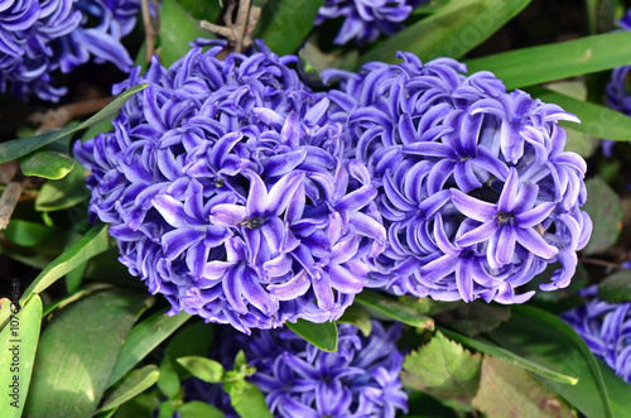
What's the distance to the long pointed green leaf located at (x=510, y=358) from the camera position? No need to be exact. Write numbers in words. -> Three hundred seventy-four millimetres.
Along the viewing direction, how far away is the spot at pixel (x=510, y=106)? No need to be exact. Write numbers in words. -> Three hundred forty-eight millimetres.
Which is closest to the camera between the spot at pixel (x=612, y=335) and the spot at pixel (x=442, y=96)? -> The spot at pixel (x=442, y=96).
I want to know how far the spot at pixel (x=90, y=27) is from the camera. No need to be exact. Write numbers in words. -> Four hundred thirty-four millimetres.
